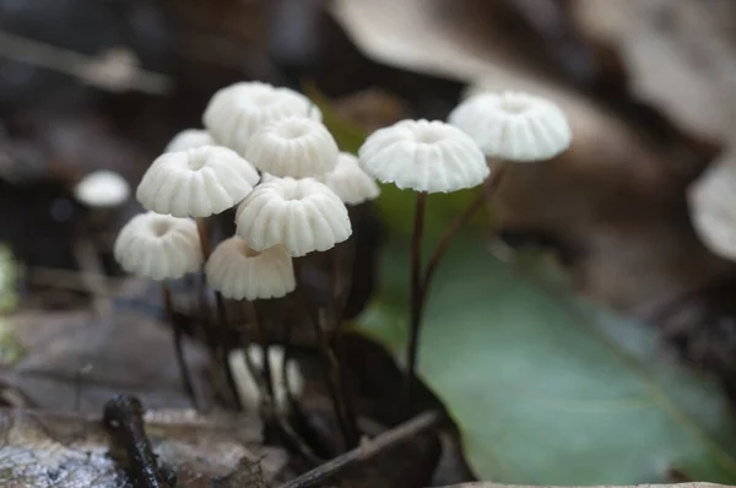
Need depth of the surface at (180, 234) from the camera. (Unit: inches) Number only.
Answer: 4.0
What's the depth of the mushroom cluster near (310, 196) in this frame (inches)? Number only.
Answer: 3.7
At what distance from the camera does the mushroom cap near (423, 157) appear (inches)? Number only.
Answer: 3.8
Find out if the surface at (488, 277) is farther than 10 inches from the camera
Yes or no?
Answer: no
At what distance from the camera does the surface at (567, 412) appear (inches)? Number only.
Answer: 4.4
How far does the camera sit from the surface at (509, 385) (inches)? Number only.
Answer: 4.5
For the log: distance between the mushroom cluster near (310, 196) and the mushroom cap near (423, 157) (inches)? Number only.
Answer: 0.4
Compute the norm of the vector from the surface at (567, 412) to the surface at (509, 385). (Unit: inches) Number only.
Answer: 0.2
